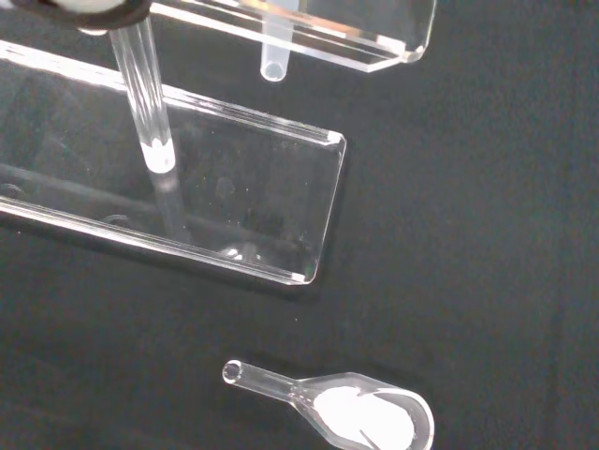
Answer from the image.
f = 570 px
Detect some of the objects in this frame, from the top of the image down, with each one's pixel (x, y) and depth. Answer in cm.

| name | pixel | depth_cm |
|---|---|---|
| translucent plastic tube | [134, 50] | 22.4 |
| translucent plastic tube | [274, 58] | 21.7 |
| white powder | [159, 157] | 30.5 |
| glass weighing funnel | [350, 411] | 28.4 |
| white powder | [350, 415] | 28.3 |

